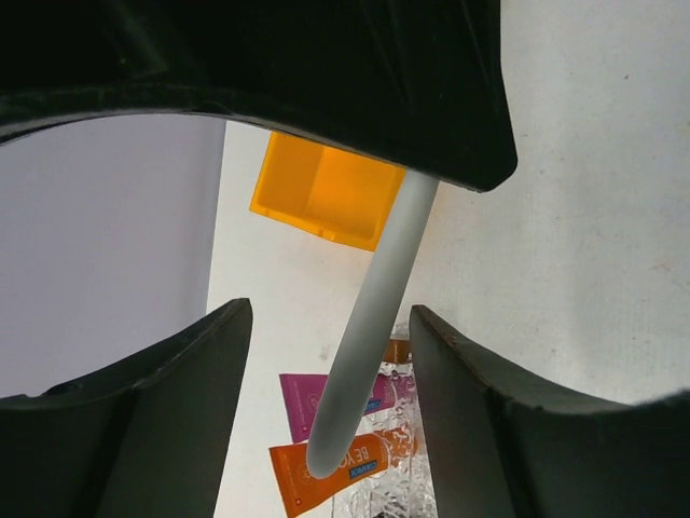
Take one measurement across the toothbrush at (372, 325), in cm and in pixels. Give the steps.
Real size ≈ 1.2 cm
Edges: (349, 318), (390, 332)
Apparent size = √((390 - 349)² + (332 - 318)²) = 43 px
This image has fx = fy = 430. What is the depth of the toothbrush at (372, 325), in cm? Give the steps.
Depth = focal length × real size / apparent size = 430 × 1.2 / 43 = 12.0 cm
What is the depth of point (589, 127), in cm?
33.5
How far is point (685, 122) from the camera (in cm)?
29.5
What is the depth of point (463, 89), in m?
0.094
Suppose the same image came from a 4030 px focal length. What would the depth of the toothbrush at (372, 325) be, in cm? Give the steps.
Depth = focal length × real size / apparent size = 4030 × 1.2 / 43 = 112.5 cm
